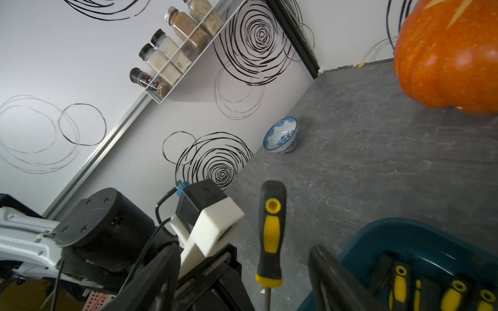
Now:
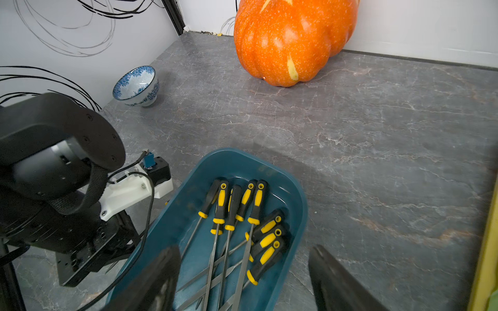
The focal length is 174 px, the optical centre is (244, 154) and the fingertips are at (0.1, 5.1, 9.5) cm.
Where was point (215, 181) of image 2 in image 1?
[382, 256]
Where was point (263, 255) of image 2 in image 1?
out of view
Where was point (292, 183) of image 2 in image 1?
out of view
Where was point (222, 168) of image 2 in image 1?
[394, 241]
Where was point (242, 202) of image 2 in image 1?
[441, 308]
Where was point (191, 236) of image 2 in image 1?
out of view
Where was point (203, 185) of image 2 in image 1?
[366, 258]
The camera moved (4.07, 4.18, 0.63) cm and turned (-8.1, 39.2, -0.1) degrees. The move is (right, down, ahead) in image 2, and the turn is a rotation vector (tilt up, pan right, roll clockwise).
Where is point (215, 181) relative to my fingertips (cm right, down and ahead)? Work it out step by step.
Same point in image 1: (382, 256)
Lens distortion: small, but non-square pixels can throw off triangulation
Depth ≈ 28.9 cm
Right of the camera ≈ -4.8 cm
Down from the camera ≈ 4.0 cm
From the fingertips = (right, down, depth) - fingertips = (-4.8, 4.0, 28.9) - (0.1, 5.1, 9.5) = (-4.9, -1.1, 19.4) cm
Between the fingers? no
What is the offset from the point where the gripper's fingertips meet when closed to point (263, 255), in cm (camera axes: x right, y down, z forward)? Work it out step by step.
Same point in image 1: out of view, so can't triangulate
Depth ≈ 21.9 cm
Right of the camera ≈ 2.5 cm
Down from the camera ≈ 11.8 cm
From the fingertips = (right, down, depth) - fingertips = (2.5, 11.8, 21.9) - (0.1, 5.1, 9.5) = (2.4, 6.7, 12.4) cm
Between the fingers? no
